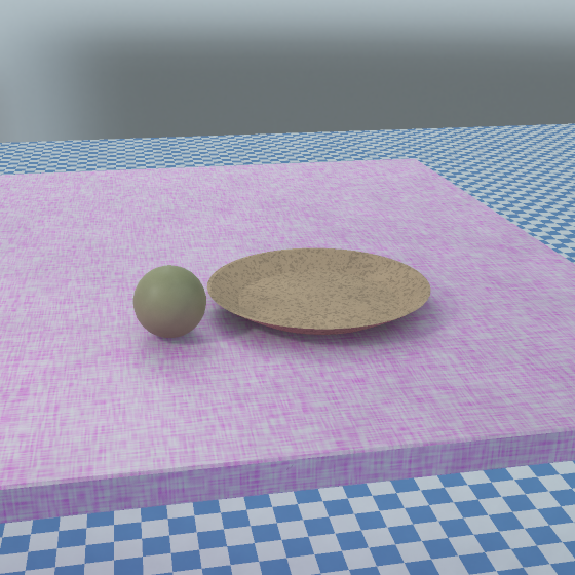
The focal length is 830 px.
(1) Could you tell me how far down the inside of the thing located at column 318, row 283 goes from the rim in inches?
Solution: 0.7
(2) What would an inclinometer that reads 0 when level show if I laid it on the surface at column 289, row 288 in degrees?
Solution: 0
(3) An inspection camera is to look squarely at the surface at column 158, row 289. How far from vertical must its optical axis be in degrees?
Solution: 49
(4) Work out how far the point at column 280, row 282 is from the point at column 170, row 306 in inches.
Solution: 7.3
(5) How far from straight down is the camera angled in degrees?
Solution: 69
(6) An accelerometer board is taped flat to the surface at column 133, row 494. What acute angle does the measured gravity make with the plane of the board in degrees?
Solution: 0
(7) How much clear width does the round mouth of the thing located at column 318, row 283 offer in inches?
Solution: 8.5
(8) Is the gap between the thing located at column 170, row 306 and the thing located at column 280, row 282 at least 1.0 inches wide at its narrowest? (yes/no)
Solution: no
